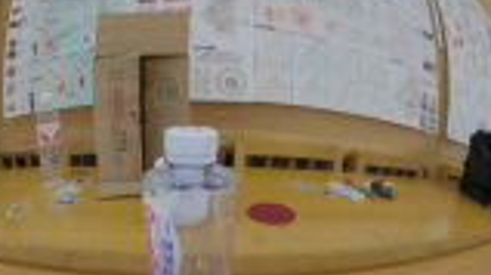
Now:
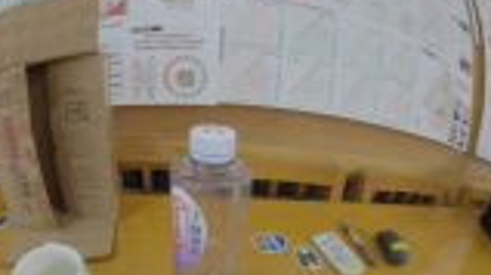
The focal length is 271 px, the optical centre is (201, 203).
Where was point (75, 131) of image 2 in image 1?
[165, 107]
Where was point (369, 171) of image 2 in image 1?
[359, 150]
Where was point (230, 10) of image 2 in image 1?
[259, 38]
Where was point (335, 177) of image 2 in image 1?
[335, 154]
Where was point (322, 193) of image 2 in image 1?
[327, 166]
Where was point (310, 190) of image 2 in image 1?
[318, 164]
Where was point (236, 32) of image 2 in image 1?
[263, 53]
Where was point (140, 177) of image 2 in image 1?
hidden
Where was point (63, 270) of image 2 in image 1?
hidden
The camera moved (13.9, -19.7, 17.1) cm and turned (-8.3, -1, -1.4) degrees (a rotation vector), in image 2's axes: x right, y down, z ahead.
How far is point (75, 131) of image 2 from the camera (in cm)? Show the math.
Same point in image 1: (165, 107)
Lens distortion: too large to triangulate
Depth by eye ≈ 39.9 cm
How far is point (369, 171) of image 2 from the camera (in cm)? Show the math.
Same point in image 1: (359, 150)
Lens distortion: too large to triangulate
Depth by eye ≈ 57.7 cm
